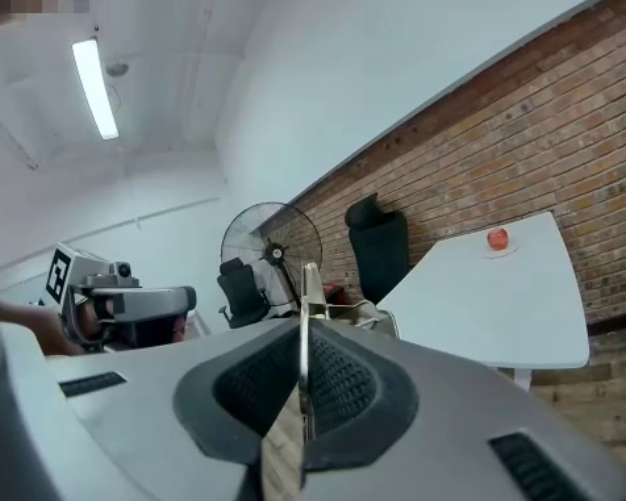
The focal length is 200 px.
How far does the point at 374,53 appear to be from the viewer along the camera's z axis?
0.746 m

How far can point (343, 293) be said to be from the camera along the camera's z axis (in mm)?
2002

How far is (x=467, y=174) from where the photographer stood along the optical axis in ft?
2.727

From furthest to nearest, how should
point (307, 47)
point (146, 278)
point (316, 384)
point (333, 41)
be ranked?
point (146, 278) → point (307, 47) → point (333, 41) → point (316, 384)

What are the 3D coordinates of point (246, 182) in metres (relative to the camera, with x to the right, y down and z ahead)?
(-0.886, -0.905, 2.468)

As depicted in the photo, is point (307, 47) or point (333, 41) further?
point (307, 47)

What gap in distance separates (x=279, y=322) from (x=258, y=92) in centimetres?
222.6

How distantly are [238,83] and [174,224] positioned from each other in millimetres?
2169

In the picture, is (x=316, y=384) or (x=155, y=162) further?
(x=155, y=162)

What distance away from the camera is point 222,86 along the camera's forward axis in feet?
6.074

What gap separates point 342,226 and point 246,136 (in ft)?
5.196

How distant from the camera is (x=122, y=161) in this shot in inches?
85.86

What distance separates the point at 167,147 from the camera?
2.559 m

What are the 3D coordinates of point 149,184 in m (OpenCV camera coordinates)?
(-2.536, -0.961, 2.421)

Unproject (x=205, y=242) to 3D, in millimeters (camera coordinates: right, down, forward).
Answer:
(-1636, -94, 2815)

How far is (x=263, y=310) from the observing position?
98.86 inches

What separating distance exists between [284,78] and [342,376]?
1885mm

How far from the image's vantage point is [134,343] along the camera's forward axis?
172mm

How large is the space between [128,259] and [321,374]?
3347mm

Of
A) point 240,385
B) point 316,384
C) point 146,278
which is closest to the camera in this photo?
point 240,385

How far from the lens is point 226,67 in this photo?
5.251ft

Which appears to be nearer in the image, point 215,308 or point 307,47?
point 307,47

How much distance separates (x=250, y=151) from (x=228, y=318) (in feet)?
7.116
